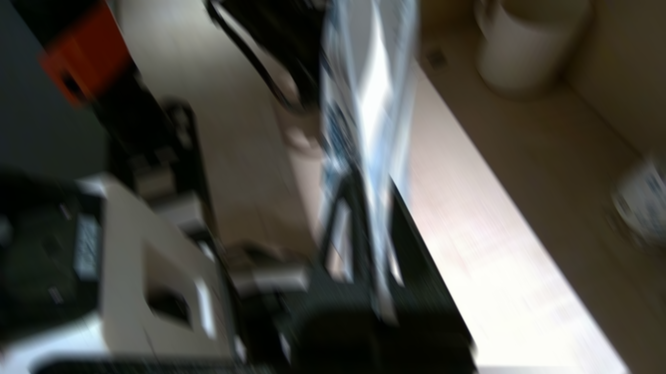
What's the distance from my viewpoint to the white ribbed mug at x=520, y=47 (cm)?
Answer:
Roughly 36.2 centimetres from the viewpoint.
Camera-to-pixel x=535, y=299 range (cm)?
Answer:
29.7 centimetres.
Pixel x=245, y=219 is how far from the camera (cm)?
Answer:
Looks like 122.8 centimetres.
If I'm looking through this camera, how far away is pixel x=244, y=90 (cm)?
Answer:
It's about 156.3 centimetres away.
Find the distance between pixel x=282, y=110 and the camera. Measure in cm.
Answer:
I'd say 45.3 centimetres.
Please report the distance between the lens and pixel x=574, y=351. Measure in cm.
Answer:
Close to 27.4 centimetres.
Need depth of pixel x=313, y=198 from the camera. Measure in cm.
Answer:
Somewhere near 37.5 centimetres.
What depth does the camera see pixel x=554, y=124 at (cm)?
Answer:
Pixel x=554, y=124 sits about 38.9 centimetres away.
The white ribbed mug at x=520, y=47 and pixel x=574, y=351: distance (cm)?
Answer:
Somewhere around 30.1 centimetres.
